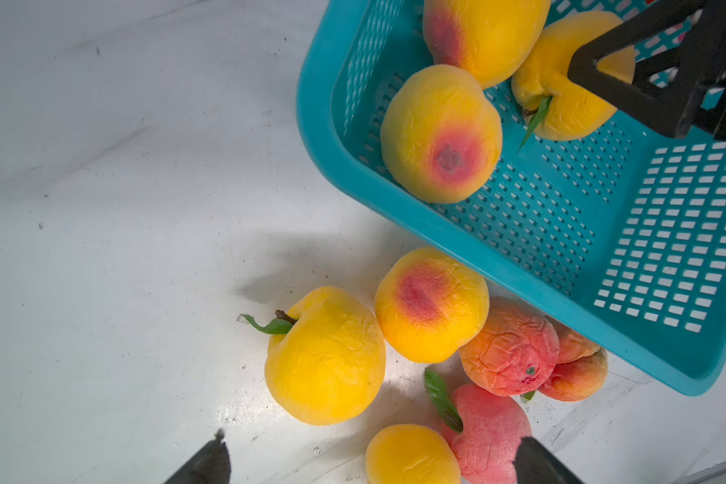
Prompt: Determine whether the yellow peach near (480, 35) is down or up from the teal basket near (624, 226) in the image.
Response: up

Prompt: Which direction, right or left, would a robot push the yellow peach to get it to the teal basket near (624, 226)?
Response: right

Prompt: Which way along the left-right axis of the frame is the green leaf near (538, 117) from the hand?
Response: right

